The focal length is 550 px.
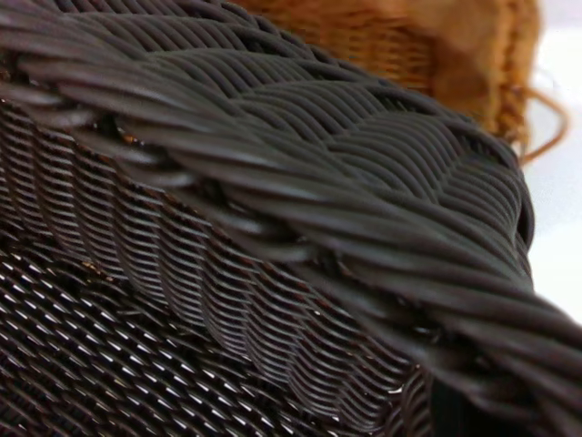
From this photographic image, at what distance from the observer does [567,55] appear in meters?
0.287

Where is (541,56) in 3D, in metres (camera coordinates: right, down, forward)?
(0.133, -0.087, 0.292)

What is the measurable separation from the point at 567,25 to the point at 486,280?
0.239m

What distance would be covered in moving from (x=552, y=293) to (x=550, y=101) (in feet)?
0.358

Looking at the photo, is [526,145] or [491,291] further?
[526,145]

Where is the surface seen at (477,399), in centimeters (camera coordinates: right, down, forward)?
(3.3, 3.0, 9.6)

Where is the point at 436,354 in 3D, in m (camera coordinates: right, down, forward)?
(0.027, 0.023, 0.099)

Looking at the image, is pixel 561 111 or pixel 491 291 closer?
pixel 491 291

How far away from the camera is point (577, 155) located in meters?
0.298

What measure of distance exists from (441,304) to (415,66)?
0.242m

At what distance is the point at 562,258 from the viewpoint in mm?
315

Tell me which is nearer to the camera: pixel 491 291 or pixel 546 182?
pixel 491 291

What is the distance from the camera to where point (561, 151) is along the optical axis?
301 millimetres

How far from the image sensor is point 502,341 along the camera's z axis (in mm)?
96

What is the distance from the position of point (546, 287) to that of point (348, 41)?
0.593 ft

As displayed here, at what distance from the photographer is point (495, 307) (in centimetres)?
9.8

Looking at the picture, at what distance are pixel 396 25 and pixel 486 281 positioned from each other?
24.4cm

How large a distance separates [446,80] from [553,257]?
0.384 ft

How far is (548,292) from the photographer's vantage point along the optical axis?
1.058 feet

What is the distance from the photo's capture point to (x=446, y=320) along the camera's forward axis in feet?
0.325

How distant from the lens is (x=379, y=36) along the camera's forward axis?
12.33 inches
